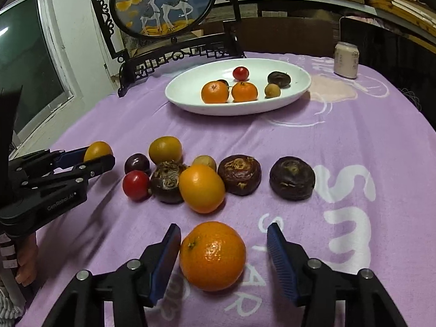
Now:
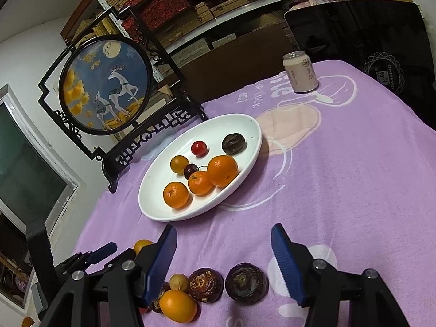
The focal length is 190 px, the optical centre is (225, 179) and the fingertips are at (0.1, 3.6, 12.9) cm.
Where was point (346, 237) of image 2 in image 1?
[380, 173]
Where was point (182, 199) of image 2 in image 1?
[220, 99]
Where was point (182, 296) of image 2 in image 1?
[212, 175]
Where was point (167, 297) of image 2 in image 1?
[193, 172]
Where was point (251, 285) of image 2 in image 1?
[304, 175]
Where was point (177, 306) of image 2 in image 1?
[205, 184]
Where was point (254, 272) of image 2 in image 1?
[305, 166]
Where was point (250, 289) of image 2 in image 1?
[304, 178]
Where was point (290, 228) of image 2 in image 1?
[332, 150]
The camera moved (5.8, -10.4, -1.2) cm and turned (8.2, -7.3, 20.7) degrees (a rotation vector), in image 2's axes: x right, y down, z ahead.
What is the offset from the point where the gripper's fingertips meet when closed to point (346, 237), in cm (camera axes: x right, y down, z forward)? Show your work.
In image 1: (380, 173)
Lens distortion: too large to triangulate
Estimated depth ≈ 14.6 cm
Right of the camera ≈ 11.4 cm
Down from the camera ≈ 5.4 cm
From the fingertips = (right, down, depth) − fingertips = (11.4, 5.4, 14.6) − (0.1, 3.6, 12.9) = (11.3, 1.8, 1.7) cm
If I closed now, would that point be between the fingertips? no
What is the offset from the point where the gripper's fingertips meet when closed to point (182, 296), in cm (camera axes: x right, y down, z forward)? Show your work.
In image 1: (212, 175)
Lens distortion: too large to triangulate
Estimated depth ≈ 16.5 cm
Right of the camera ≈ -4.5 cm
Down from the camera ≈ 12.0 cm
From the fingertips = (right, down, depth) − fingertips = (-4.5, 12.0, 16.5) − (0.1, 3.6, 12.9) = (-4.6, 8.4, 3.6) cm
If I closed now, would that point be between the fingertips? no
